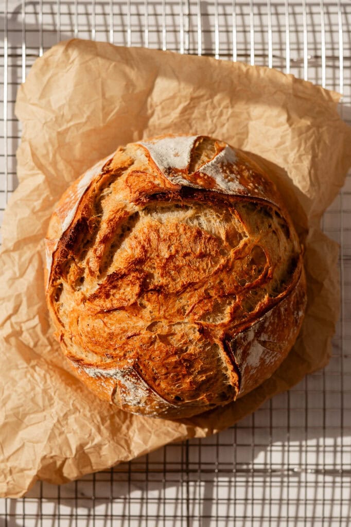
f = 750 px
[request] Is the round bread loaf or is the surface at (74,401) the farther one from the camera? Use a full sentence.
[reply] Depth comparison of the round bread loaf and the surface at (74,401): the farther is the surface at (74,401).
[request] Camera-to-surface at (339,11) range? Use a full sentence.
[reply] Measured from the camera, the surface at (339,11) is 69.9cm away.
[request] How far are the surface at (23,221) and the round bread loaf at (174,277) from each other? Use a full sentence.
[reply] The segment joining the surface at (23,221) and the round bread loaf at (174,277) has a length of 17.2cm.
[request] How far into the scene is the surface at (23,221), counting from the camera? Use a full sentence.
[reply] Looking through the camera, the surface at (23,221) is about 65.4cm away.
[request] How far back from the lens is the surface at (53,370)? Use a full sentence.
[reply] The distance between the camera and the surface at (53,370) comes out to 65.9cm.
